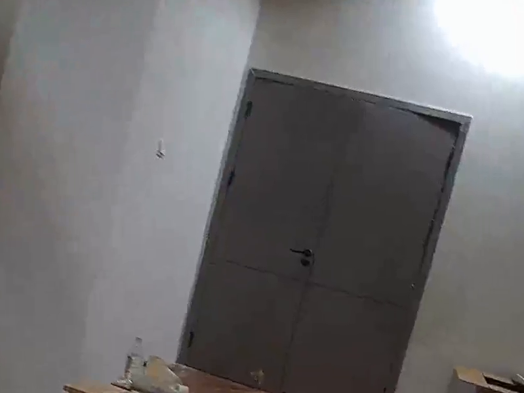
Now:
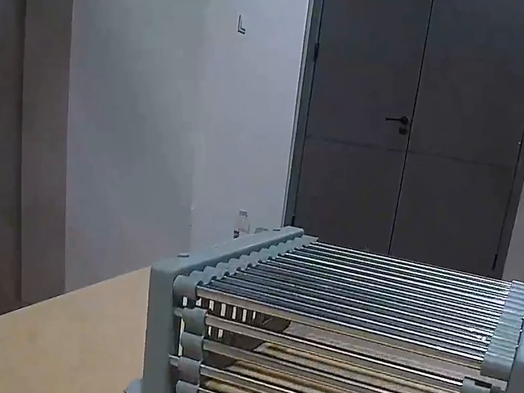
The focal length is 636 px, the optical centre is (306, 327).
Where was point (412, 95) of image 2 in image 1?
[317, 231]
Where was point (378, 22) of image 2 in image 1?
[292, 160]
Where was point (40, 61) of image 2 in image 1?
out of view
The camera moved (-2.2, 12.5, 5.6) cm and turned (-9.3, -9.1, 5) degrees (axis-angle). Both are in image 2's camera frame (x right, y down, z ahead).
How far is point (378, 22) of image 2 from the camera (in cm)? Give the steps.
Same point in image 1: (292, 160)
Lens distortion: too large to triangulate
Depth by eye ≈ 412.9 cm
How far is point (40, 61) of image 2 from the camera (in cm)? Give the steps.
Same point in image 1: out of view, so can't triangulate
Depth by eye ≈ 189.9 cm
